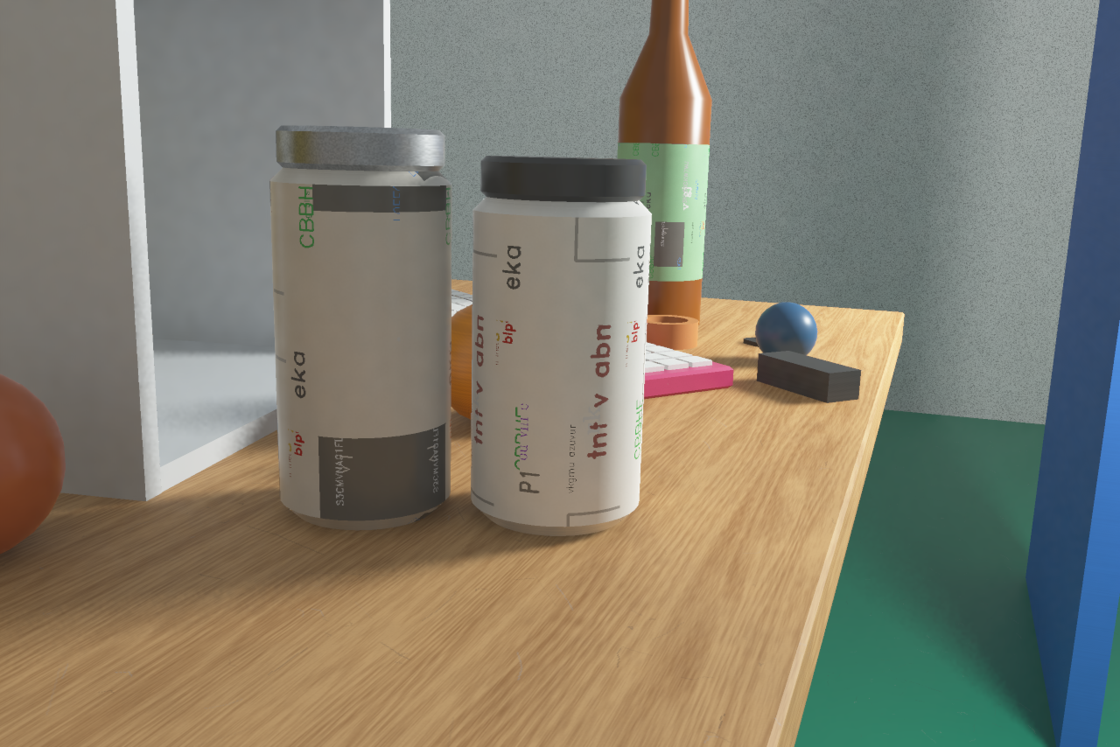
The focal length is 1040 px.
(1) Now determine: the block at <808, 376> or the jar at <362, 324>, which is farther from the camera? Return JSON.
Solution: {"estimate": "block"}
(2) Kindly provide the distance between the jar at <362, 324> and the block at <808, 376>. Measure in millimeters. No need to be exact. Return JSON.
Solution: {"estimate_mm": 340}
(3) In this photo, does the ball at <786, 329> lie less than 400 mm from the point the shot was taken from? Return JSON.
Solution: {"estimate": false}
(4) How far off is the spot at <509, 168> from the ball at <786, 329>? Measure in millimeters. No need to be exact. Return JSON.
Solution: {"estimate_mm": 385}
